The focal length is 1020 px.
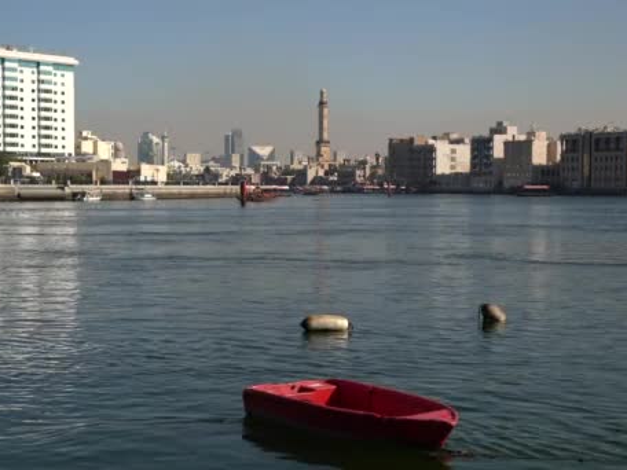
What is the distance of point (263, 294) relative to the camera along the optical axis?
45.7 metres

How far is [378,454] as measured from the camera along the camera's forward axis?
20195mm

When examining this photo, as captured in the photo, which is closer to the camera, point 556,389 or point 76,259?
point 556,389

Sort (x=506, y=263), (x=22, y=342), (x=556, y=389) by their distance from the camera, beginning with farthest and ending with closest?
(x=506, y=263) → (x=22, y=342) → (x=556, y=389)

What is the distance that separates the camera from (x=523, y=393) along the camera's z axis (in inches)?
993

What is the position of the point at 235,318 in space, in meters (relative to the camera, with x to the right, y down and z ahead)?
(-2.87, 3.08, 37.83)

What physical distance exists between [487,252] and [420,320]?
38.0 m

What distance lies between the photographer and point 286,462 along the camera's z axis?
65.5ft

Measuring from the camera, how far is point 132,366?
28.5 metres

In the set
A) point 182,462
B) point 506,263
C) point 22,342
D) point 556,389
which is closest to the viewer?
point 182,462

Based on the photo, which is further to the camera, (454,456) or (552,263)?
(552,263)

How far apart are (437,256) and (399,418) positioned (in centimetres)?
4993

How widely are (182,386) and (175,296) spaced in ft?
63.8

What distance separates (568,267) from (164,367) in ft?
126

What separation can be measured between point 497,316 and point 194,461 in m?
18.8

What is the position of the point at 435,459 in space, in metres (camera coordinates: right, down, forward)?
(2.37, 4.37, 19.90)

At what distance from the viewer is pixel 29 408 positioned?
77.7 ft

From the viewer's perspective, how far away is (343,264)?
205 ft

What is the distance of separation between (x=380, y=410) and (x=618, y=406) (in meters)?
6.47

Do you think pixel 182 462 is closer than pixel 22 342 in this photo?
Yes

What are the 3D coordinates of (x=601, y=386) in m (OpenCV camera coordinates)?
(7.36, 3.88, 26.16)

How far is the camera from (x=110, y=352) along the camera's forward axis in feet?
100

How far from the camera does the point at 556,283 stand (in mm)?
51347
